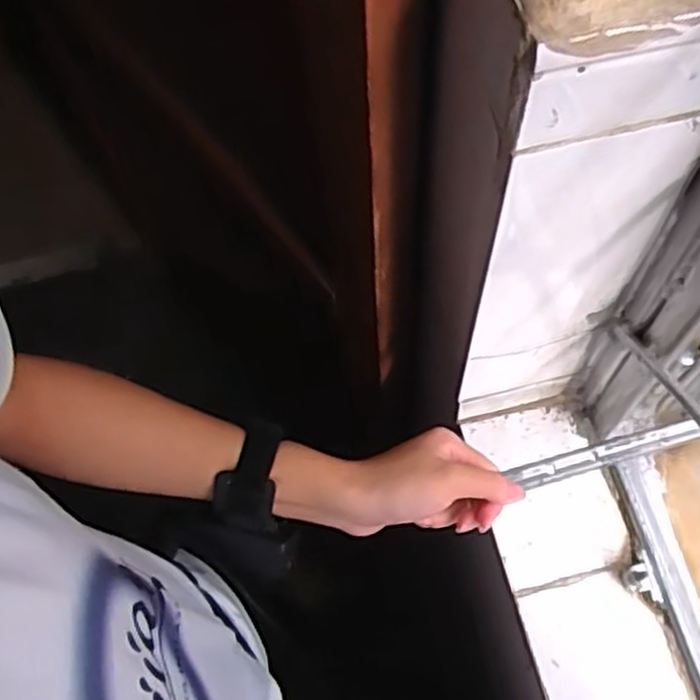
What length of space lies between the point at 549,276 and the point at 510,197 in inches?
3.63

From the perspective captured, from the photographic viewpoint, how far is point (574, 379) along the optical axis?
0.586 metres

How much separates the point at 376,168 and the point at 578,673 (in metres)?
0.377

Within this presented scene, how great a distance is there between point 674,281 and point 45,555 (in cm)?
34.9

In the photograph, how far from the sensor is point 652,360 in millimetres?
463

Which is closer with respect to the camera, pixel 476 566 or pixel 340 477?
pixel 340 477

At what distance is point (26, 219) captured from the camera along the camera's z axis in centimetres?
187.3

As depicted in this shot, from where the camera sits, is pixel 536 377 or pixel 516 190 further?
pixel 536 377

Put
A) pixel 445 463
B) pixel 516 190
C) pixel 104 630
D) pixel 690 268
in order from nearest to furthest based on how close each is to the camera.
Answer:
1. pixel 104 630
2. pixel 516 190
3. pixel 690 268
4. pixel 445 463

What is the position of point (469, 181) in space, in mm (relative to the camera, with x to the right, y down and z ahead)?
(72, -101, 450)

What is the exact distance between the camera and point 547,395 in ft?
1.951

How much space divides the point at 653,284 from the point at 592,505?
0.666 ft

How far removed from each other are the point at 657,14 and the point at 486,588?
0.416 m

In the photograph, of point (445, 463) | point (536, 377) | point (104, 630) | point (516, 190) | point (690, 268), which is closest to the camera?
point (104, 630)

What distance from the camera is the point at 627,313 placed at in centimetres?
47.9

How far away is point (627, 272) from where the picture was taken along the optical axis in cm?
44.0

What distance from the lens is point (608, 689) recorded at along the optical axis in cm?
51.2

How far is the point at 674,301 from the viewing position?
425mm

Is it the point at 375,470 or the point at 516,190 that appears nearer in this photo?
the point at 516,190

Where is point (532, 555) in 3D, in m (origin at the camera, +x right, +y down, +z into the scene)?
(0.139, 0.157, 0.555)

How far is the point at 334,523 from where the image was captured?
1.482ft

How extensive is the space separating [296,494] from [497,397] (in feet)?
0.688

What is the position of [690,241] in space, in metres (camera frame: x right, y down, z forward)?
(0.182, -0.058, 0.393)
